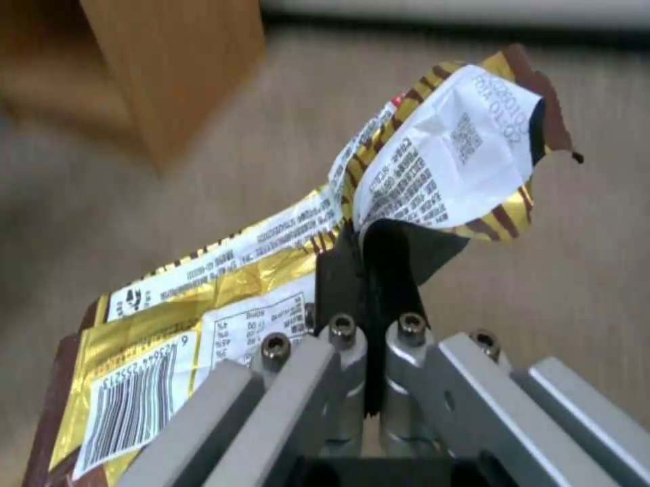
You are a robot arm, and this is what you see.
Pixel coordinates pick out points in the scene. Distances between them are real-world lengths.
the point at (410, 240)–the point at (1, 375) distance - 0.354 metres
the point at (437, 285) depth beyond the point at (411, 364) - 0.195 metres
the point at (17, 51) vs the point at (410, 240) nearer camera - the point at (410, 240)
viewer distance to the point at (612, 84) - 0.394 metres
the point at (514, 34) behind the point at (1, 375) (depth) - 0.195 metres
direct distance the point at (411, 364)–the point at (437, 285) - 0.208 metres
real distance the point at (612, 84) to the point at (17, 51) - 0.842 metres
